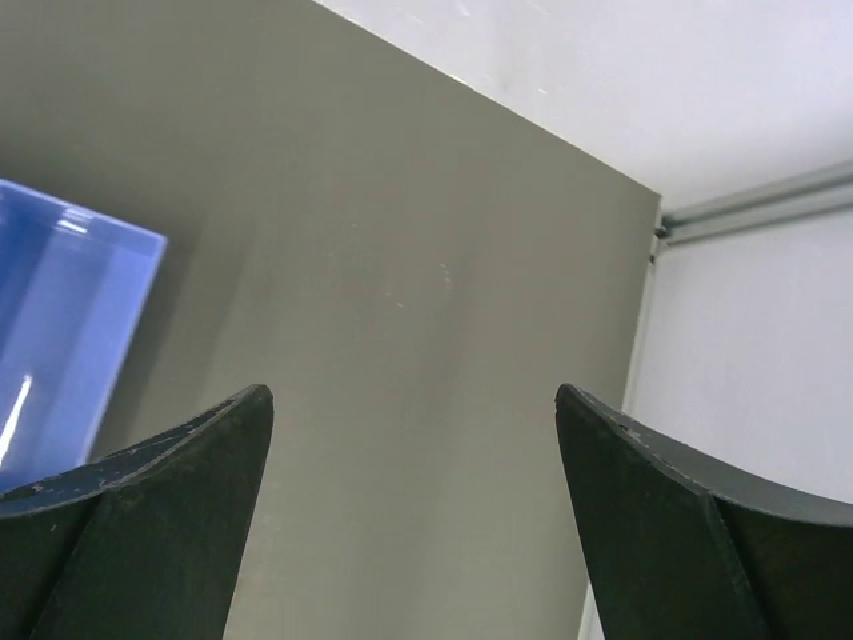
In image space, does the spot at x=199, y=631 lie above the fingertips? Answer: No.
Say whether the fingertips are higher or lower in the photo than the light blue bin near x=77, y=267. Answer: In the photo, the fingertips appear lower than the light blue bin near x=77, y=267.
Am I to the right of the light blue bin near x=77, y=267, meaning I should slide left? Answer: Yes.
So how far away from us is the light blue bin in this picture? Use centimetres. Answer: 30.6 centimeters from the camera.
